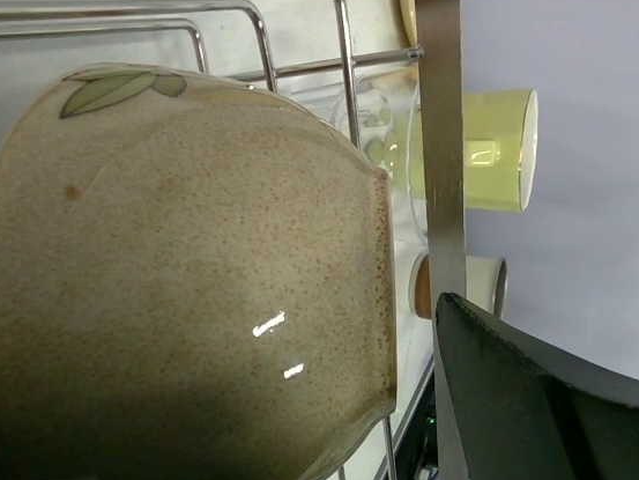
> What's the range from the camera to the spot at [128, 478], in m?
0.069m from the camera.
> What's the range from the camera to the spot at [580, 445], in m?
0.065m from the camera.
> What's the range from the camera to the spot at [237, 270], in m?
0.070m from the camera.
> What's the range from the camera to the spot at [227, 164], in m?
0.073m from the camera.
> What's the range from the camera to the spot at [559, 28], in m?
0.511m from the camera.
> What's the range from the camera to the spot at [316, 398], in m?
0.077m from the camera.
